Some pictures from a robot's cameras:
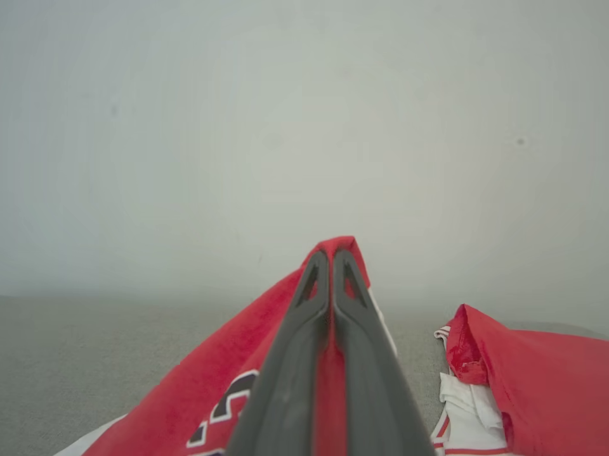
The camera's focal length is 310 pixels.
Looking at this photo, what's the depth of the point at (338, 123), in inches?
17.0 in

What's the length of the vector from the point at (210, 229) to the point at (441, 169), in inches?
14.6 in

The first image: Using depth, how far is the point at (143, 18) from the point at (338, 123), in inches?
11.4 in

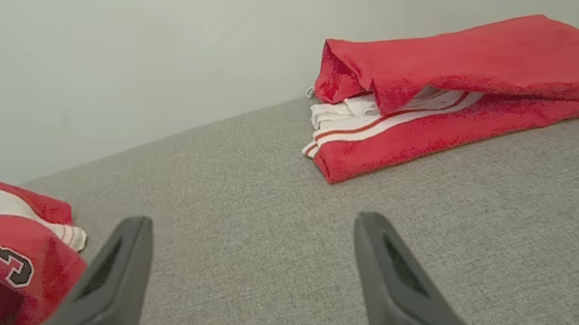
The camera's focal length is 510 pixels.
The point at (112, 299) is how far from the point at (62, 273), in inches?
7.7 in

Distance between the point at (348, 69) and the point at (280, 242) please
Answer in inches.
8.0 in

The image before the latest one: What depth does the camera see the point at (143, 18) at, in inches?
17.4 in

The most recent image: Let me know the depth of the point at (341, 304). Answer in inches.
8.9 in

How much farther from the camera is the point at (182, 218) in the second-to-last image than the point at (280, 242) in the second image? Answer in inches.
10.4 in

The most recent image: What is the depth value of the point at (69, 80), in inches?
22.7 in

